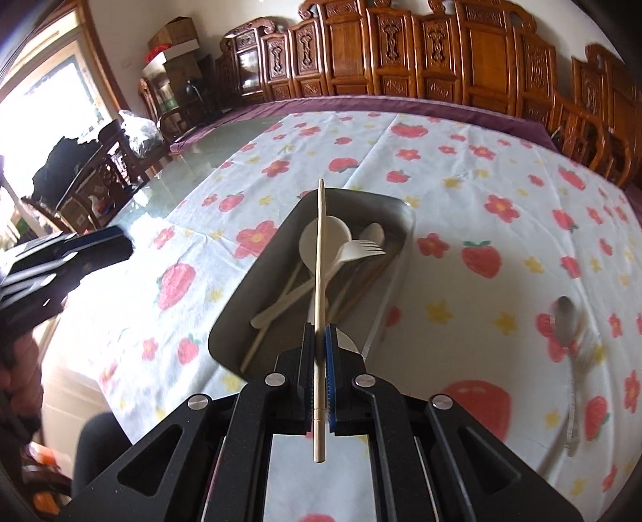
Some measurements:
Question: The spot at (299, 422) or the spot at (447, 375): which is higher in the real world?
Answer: The spot at (299, 422)

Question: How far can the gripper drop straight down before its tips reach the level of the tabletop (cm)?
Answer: 8.7 cm

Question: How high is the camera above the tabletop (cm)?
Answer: 21.0 cm

